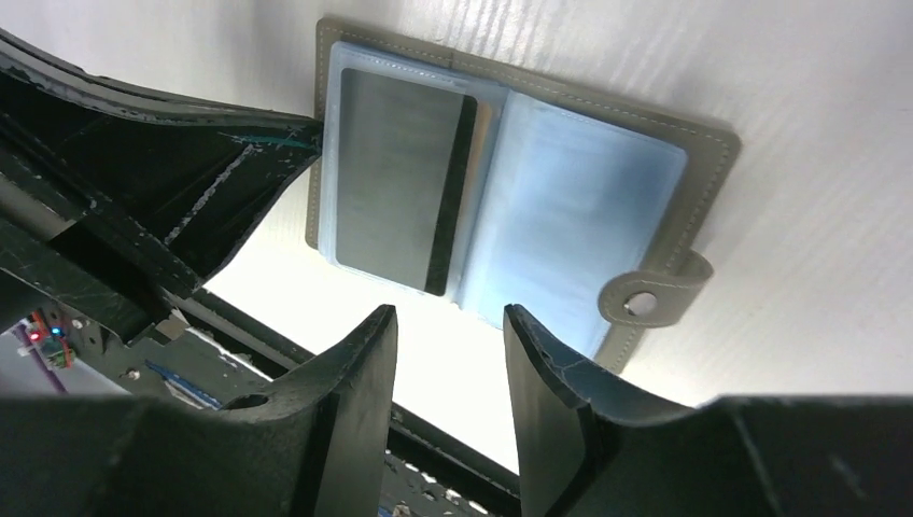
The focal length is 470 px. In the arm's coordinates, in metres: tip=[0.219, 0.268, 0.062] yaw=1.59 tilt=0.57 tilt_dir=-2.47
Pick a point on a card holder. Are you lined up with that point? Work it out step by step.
Card holder: at (511, 189)
Spot straight below the gripper: (498, 247)
Gap right in the picture ≈ 0.005 m
Gap up in the picture ≈ 0.027 m
Picture right, in the arm's axes = (cos(yaw), sin(yaw)) = (cos(1.59), sin(1.59)) = (-0.019, 1.000)
Picture up, in the arm's axes = (-sin(yaw), cos(yaw)) = (-1.000, -0.019)
Move = gap right × picture right + gap up × picture up = 0.005 × (-0.019, 1.000) + 0.027 × (-1.000, -0.019) = (-0.027, 0.004) m
Goal = tip + move = (0.219, 0.268) + (-0.027, 0.004) = (0.192, 0.272) m
Distance to move = √((-0.027)² + 0.004²) = 0.027 m
Lined up (within 0.02 m)? 0.027 ≥ 0.02, so no
